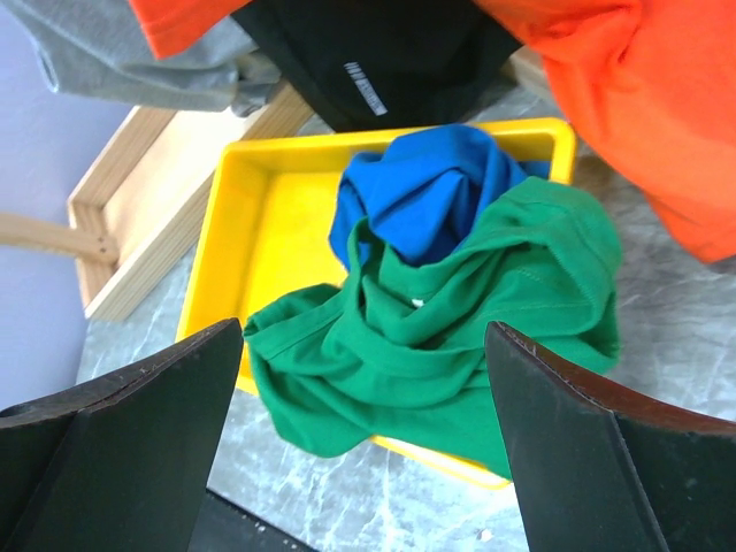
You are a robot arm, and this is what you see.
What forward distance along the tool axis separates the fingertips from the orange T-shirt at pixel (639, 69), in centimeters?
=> 20.6cm
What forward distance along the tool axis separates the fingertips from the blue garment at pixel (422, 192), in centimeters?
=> 16.9cm
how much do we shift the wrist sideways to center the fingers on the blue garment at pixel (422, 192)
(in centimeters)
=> 3.6cm right
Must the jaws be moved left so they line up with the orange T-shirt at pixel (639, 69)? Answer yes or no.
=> No
